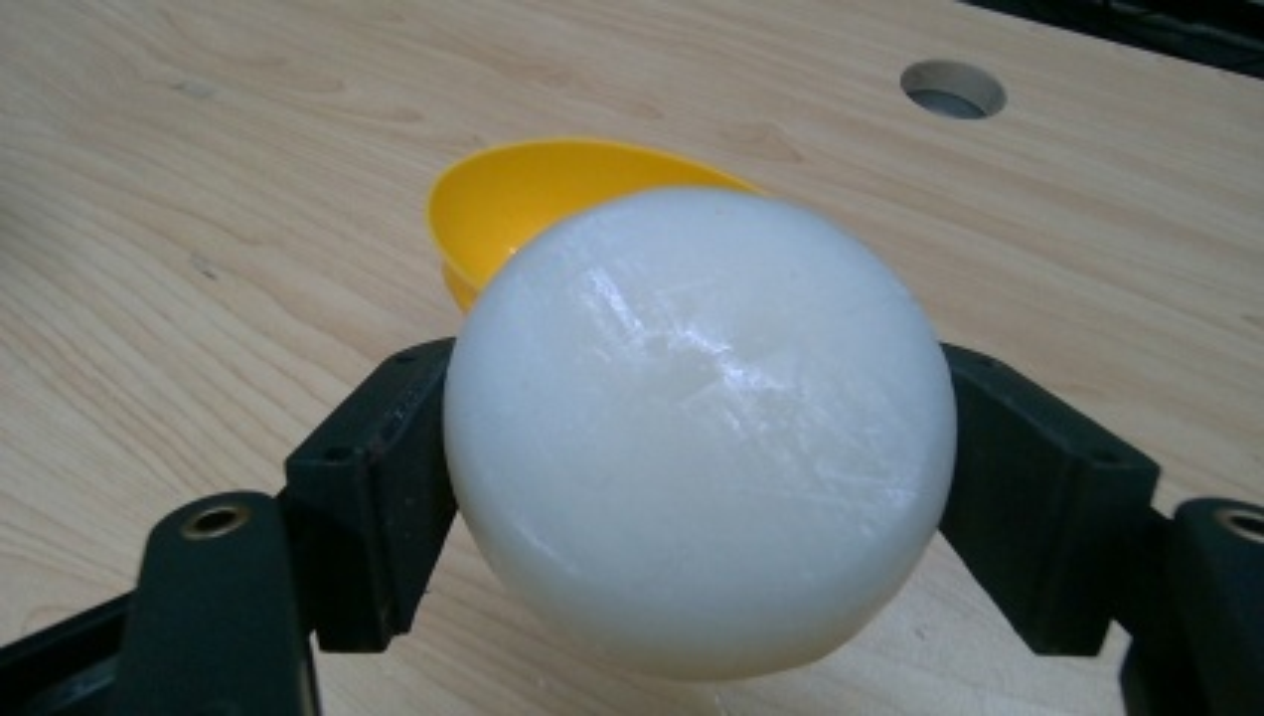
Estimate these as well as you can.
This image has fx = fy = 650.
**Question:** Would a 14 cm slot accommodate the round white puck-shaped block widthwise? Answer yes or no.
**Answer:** Yes.

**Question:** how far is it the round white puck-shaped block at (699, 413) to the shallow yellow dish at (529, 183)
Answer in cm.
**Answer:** 15.3

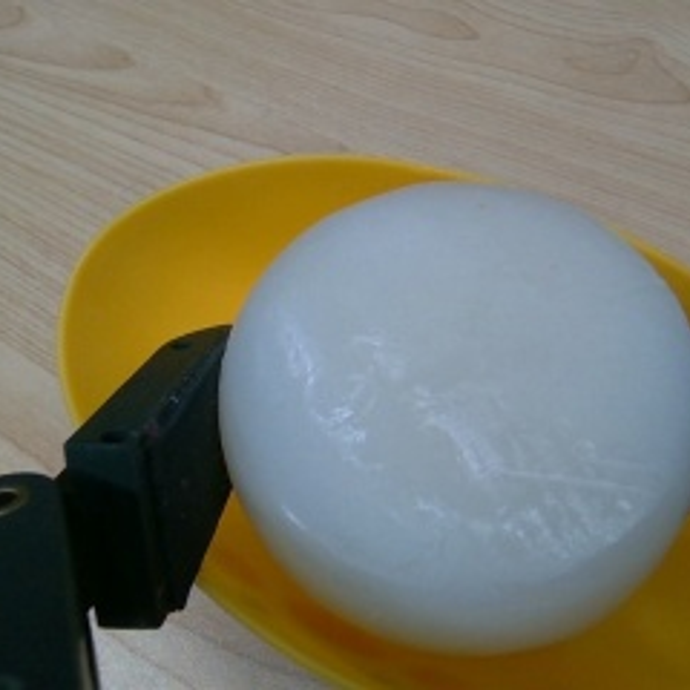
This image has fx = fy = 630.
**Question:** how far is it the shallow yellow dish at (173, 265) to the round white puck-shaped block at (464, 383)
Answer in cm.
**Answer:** 6.7

